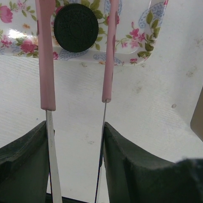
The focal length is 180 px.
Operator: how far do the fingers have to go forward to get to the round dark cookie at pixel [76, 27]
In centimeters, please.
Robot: Around 9.1 cm forward.
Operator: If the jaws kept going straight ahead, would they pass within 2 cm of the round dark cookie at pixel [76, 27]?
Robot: no
